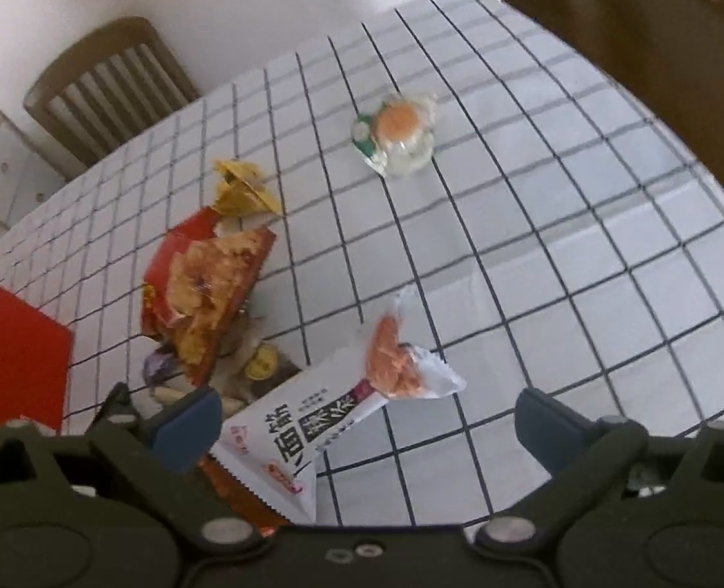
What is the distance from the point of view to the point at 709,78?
42.60 inches

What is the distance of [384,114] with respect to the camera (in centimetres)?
30.2

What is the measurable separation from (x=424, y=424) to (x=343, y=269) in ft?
0.36

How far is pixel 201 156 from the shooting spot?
1.376 ft

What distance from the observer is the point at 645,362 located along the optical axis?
205 mm

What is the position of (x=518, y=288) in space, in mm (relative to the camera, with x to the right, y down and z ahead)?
(84, -3, 250)

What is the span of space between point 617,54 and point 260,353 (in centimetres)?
154.8

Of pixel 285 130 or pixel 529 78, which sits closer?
pixel 529 78

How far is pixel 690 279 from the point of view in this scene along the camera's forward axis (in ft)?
0.70

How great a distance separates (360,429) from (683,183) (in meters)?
0.24

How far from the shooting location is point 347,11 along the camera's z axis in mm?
996

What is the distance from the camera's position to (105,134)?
105.2cm

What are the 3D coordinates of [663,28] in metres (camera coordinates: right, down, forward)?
(1.048, -0.920, 1.239)

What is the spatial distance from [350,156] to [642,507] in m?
0.32

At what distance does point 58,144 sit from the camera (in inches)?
40.75

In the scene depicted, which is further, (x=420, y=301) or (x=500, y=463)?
(x=420, y=301)

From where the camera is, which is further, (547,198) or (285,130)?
(285,130)

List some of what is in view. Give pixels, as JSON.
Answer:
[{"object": "clear rounded jelly cup", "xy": [400, 136]}]
